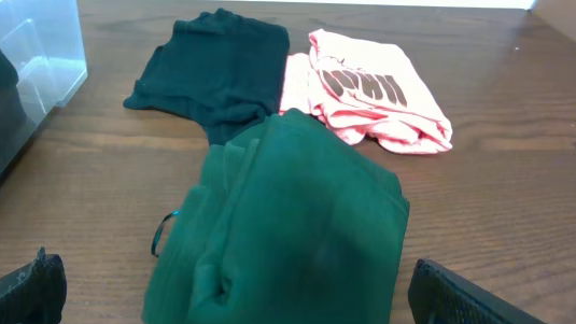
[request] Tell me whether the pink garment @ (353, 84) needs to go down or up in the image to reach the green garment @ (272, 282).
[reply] Down
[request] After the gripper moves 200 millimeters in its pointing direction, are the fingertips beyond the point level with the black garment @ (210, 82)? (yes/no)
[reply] No
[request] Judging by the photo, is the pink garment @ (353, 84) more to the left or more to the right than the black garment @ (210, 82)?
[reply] Right
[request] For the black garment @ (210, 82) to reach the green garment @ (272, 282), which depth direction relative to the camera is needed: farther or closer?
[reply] Closer
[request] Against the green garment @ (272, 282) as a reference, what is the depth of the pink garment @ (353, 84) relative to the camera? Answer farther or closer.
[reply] Farther
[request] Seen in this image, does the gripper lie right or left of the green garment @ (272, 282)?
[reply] Left
